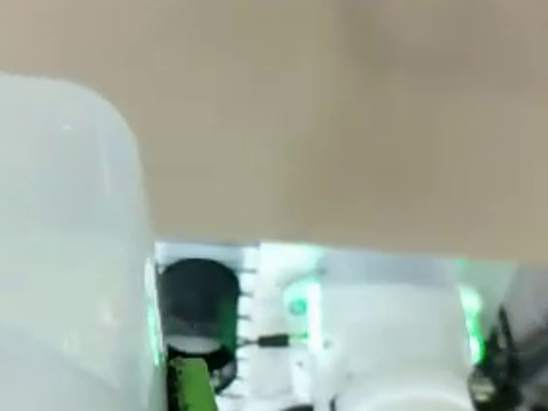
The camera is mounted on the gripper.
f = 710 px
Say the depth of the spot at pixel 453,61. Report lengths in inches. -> 15.1 inches
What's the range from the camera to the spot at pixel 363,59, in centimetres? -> 38.2 centimetres
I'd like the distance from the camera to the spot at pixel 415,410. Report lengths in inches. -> 19.1 inches
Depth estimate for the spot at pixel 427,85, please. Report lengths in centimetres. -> 39.2 centimetres
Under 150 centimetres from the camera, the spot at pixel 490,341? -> yes
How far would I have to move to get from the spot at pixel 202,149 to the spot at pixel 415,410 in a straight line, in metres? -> 0.238 metres
